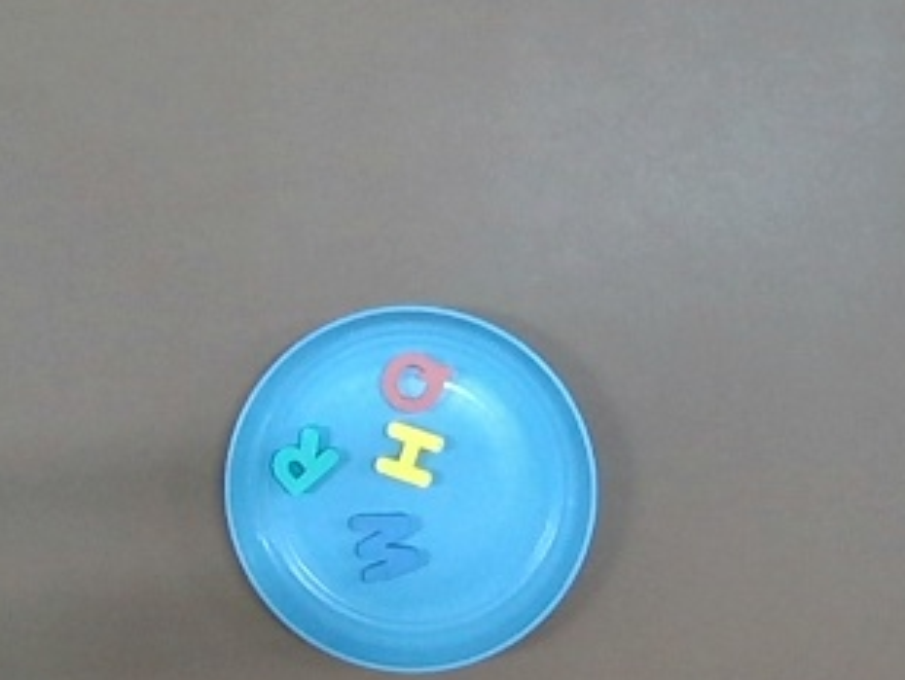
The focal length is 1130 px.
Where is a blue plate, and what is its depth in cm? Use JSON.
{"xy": [410, 462], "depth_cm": 61.4}
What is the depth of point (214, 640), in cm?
63.5
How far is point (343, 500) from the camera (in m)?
0.619
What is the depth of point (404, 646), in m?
0.617
